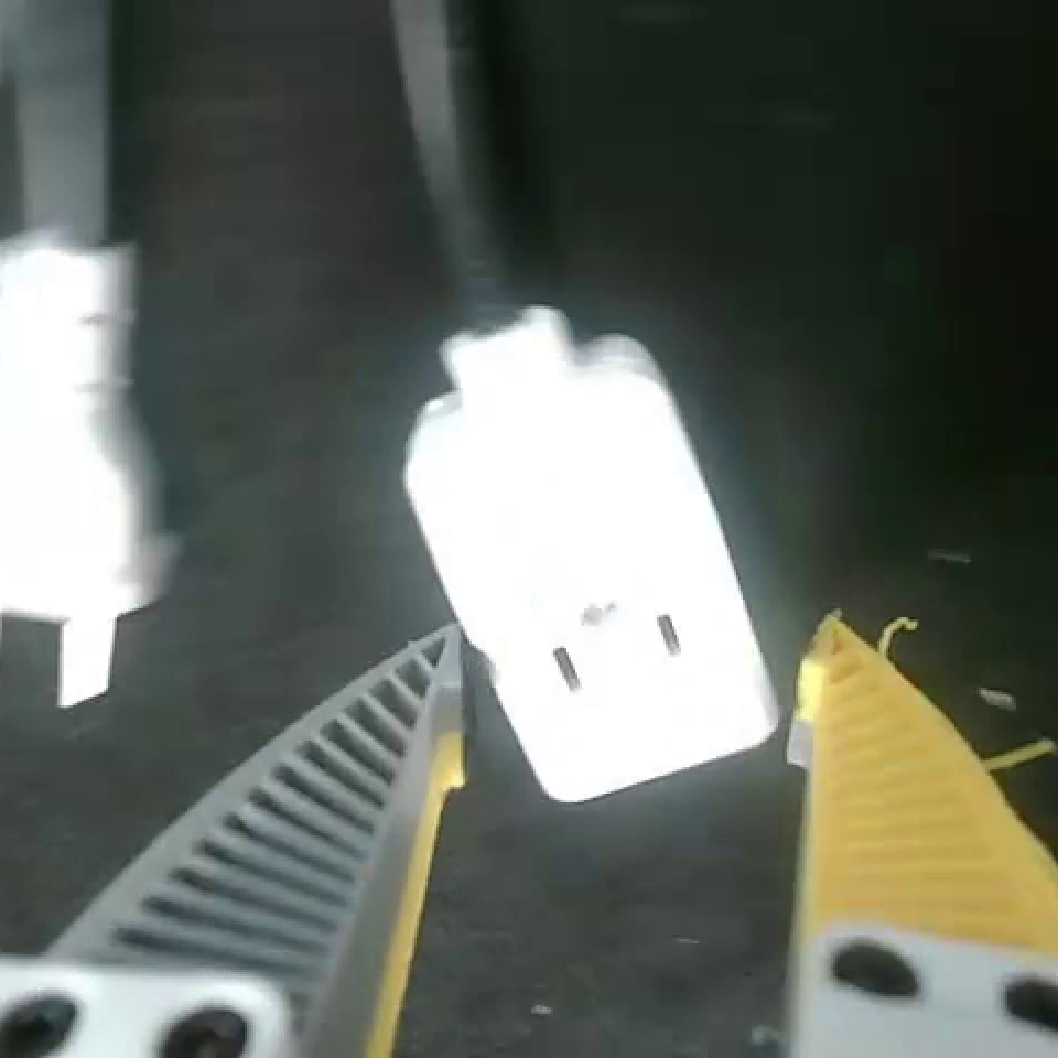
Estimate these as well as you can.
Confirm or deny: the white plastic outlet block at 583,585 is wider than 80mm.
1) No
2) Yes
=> 1)
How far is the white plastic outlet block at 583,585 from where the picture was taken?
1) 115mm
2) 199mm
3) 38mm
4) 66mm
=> 1)
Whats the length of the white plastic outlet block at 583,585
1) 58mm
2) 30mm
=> 1)
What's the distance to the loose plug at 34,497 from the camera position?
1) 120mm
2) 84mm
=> 1)
